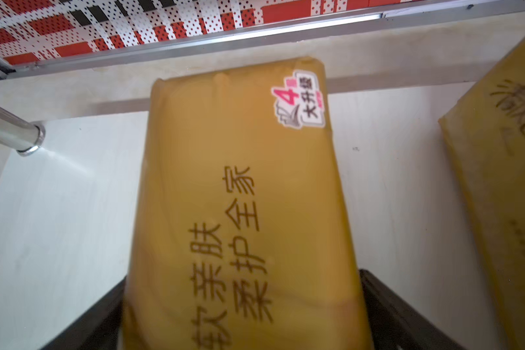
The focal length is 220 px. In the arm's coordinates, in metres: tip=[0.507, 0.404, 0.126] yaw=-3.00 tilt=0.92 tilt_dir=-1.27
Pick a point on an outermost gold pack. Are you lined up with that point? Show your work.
Outermost gold pack: at (244, 284)
Where the gripper would land if it went straight down: (245, 289)
Gap right in the picture ≈ 0.008 m
Gap up in the picture ≈ 0.004 m
Picture right, in the arm's axes = (cos(yaw), sin(yaw)) = (cos(-3.00), sin(-3.00)) = (-0.990, -0.141)
Picture up, in the arm's axes = (-sin(yaw), cos(yaw)) = (0.141, -0.990)
Move = gap right * picture right + gap up * picture up = 0.008 * (-0.990, -0.141) + 0.004 * (0.141, -0.990) = (-0.007, -0.005) m
New position = tip + move = (0.507, 0.404) + (-0.007, -0.005) = (0.500, 0.399) m
Distance to move = sqrt((-0.007)^2 + (-0.005)^2) = 0.009 m
Lined up (within 0.02 m)? 0.009 < 0.02, so yes
